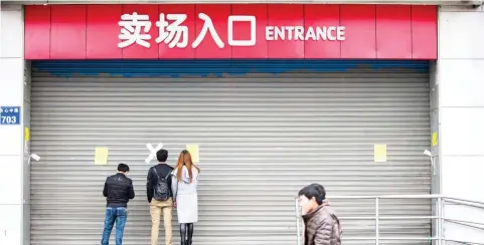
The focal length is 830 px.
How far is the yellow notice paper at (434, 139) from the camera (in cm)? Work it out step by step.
Edges: (434, 131), (434, 145)
Physical span ~ 22.5 cm
Span in the image = 145 - 131 = 14 px
Distance from the camera = focal length * physical span / span in the image = 830 * 22.5 / 14 = 1333.9 cm
